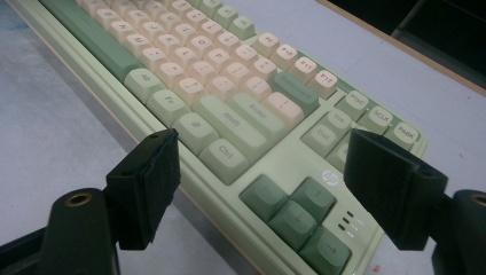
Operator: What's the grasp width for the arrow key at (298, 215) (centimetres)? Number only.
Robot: 1.7
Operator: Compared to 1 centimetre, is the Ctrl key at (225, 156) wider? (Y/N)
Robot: Y
